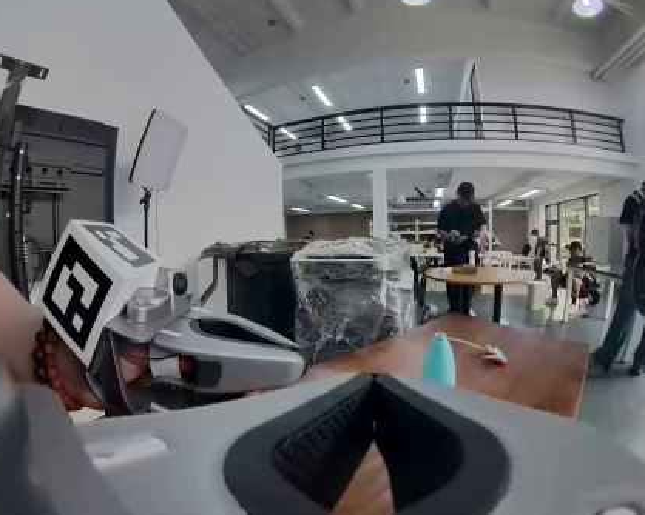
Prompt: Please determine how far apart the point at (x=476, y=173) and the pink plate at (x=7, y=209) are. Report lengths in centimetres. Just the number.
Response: not in the image

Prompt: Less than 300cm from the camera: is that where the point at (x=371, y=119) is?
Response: no

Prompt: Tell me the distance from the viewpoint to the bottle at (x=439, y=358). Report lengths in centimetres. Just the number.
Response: 43

